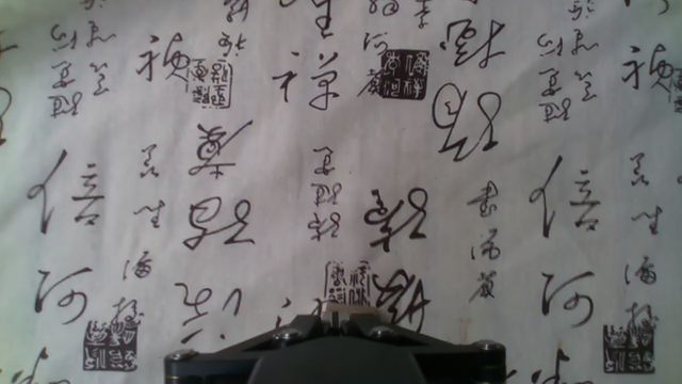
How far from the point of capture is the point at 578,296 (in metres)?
0.295

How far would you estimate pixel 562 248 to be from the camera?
297 mm

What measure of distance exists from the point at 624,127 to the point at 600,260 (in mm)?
85

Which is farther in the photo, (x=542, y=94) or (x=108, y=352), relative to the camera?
(x=542, y=94)

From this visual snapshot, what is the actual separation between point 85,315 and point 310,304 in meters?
0.133

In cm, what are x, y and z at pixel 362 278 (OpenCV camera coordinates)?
(1.1, 5.5, 29.2)

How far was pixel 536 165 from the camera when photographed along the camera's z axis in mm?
301

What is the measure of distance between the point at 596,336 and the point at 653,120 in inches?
5.53

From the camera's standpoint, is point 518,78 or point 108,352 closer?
point 108,352

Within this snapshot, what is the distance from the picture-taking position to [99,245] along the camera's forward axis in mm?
292

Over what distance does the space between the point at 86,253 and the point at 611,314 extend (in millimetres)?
319

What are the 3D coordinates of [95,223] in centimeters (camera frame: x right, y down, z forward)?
(-15.1, 2.2, 29.3)

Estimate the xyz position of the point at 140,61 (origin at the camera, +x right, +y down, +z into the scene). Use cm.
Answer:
(-12.8, -7.9, 30.4)

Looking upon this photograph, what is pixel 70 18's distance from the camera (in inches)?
11.99

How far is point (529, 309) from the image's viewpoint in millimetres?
293

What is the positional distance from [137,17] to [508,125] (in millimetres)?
243

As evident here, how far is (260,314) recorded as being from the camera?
0.947 feet

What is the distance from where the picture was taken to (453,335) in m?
0.290

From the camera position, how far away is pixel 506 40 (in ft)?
1.014

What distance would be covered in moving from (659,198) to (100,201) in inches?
13.57
